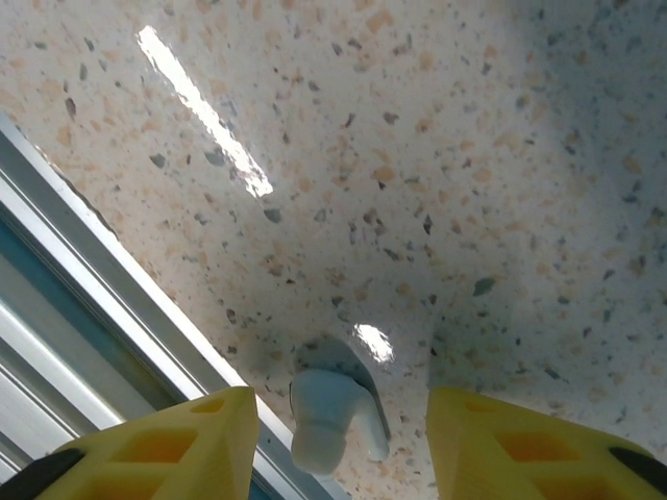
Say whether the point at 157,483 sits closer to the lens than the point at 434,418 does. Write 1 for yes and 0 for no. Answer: 1
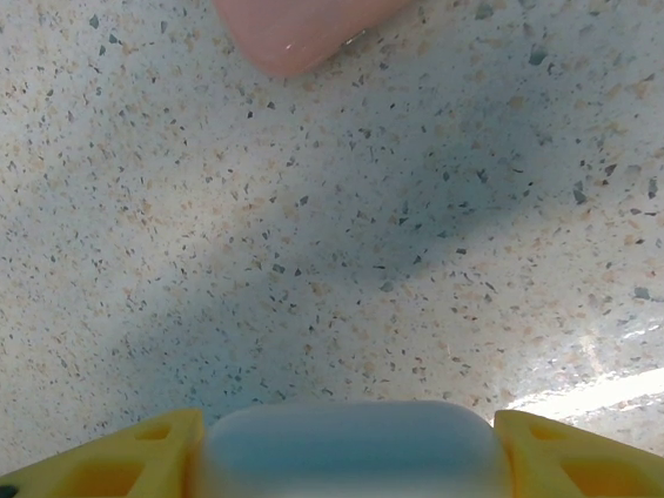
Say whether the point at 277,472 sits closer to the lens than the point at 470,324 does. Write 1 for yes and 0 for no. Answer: 1
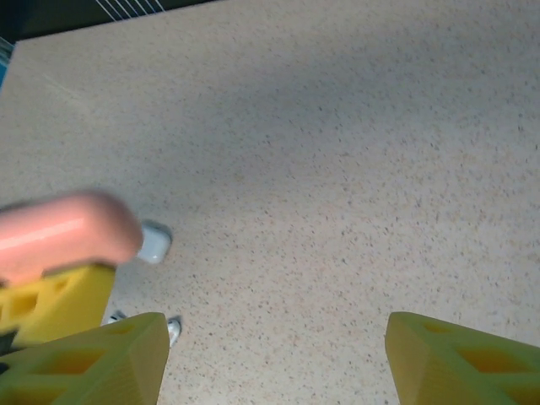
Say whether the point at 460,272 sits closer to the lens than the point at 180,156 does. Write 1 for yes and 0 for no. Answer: 1
